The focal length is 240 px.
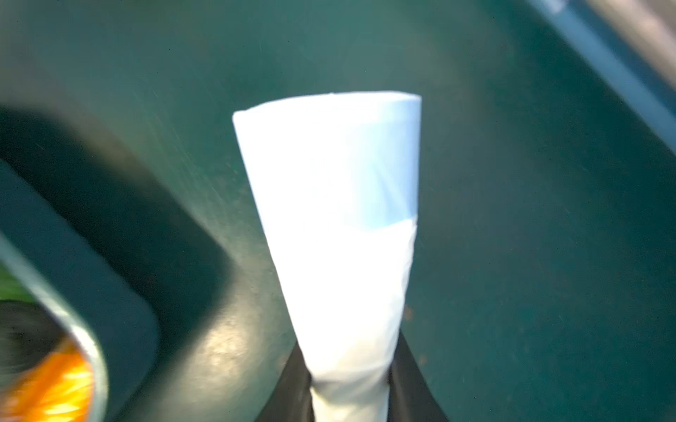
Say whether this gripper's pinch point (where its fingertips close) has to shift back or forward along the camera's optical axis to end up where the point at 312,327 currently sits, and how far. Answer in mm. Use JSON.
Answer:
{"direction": "back", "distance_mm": 28}

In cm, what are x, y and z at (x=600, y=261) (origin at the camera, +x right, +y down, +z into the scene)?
(25.4, 5.4, 22.7)

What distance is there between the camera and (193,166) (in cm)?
22.1

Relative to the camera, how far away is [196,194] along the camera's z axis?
0.22 metres

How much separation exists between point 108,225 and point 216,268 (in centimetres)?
10.4

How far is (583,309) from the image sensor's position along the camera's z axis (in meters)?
0.22

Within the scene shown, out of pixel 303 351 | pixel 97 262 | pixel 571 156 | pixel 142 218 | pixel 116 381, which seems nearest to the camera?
pixel 303 351

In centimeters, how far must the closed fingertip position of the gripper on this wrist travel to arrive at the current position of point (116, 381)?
15.3

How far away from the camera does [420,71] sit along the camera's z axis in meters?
0.24

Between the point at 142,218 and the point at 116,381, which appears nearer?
the point at 116,381

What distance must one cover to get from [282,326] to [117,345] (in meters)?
0.11

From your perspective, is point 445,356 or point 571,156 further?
point 571,156

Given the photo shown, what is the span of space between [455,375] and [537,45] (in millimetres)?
316

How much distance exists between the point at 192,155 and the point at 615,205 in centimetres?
41.3

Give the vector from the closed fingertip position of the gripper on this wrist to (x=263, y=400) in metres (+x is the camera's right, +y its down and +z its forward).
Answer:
(-0.068, 0.108, 0.109)

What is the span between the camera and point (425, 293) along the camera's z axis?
0.22m

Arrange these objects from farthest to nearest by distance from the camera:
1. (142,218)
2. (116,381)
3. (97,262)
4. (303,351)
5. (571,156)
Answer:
(571,156)
(142,218)
(97,262)
(116,381)
(303,351)

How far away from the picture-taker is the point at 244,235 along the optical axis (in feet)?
0.71

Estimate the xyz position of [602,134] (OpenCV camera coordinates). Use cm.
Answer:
(27.0, -6.4, 23.9)

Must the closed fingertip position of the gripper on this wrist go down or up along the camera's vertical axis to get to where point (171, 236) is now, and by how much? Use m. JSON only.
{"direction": "up", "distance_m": 0.022}

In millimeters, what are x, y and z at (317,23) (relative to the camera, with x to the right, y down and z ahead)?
(-19, -168, 237)

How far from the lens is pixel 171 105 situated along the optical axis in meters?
0.23

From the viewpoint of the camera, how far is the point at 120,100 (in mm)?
224

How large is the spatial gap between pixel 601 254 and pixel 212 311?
1.205 ft

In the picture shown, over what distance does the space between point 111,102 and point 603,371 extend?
517 millimetres

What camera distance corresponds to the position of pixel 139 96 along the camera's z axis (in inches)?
8.87

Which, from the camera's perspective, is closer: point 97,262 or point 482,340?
point 97,262
